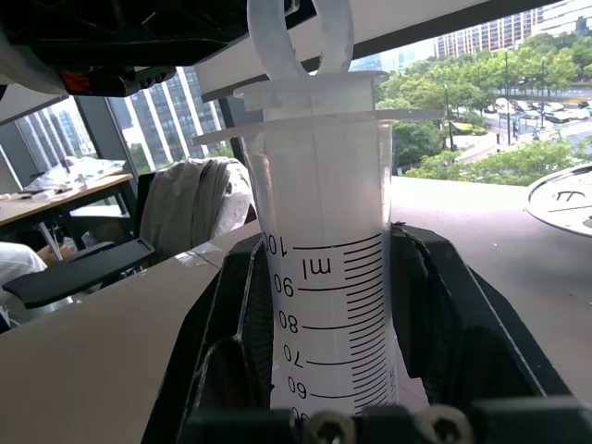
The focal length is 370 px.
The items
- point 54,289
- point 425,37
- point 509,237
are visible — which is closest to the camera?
point 509,237

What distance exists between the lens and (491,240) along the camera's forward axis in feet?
1.31

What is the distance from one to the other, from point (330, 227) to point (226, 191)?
0.98 metres

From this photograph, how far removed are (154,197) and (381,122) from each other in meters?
1.08

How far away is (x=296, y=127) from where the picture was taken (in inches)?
2.90

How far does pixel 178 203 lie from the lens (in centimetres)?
104.1

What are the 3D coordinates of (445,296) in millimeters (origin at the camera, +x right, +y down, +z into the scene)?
(27, 13, 65)

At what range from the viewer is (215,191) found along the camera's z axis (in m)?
1.02

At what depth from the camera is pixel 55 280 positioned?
2.796 feet

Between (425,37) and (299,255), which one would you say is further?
(425,37)

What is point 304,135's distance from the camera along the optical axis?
0.07 metres

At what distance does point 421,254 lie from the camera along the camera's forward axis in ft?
0.26

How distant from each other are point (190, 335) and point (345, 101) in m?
0.06

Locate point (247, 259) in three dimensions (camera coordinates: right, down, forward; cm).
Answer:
(-1.1, 0.9, 8.3)

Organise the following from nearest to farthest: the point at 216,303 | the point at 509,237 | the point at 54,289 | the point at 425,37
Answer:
the point at 216,303, the point at 509,237, the point at 425,37, the point at 54,289

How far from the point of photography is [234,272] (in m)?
0.08

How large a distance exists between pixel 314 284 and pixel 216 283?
0.072 feet

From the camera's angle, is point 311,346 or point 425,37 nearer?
point 311,346

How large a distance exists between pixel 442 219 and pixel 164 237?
822mm

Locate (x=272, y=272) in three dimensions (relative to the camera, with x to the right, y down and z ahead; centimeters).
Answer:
(-0.5, 1.2, 8.8)

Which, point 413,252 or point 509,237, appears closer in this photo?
point 413,252

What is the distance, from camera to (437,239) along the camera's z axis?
0.08 metres
